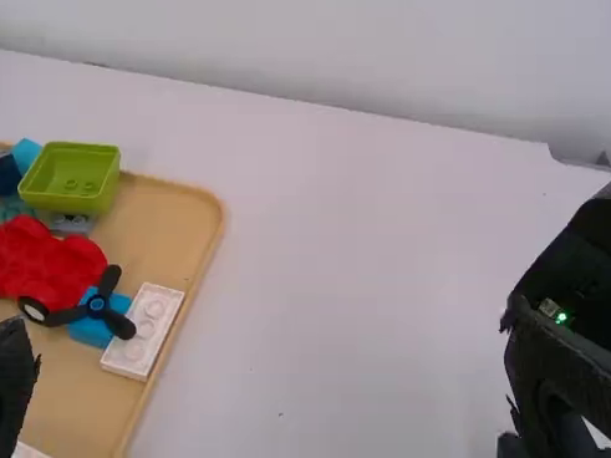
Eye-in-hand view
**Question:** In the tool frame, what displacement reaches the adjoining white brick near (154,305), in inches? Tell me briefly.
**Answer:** You'd move 3.1 in left, 6.6 in down and 7.6 in forward.

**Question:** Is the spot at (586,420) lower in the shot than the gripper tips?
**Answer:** Yep.

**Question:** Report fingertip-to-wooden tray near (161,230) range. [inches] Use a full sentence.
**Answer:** The gap between the jaw tips and the wooden tray is about 12.7 in.

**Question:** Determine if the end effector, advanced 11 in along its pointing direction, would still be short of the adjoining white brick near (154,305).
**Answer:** Nope

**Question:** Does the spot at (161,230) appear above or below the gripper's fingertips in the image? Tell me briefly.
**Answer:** In the image, the spot at (161,230) is above the gripper's fingertips.

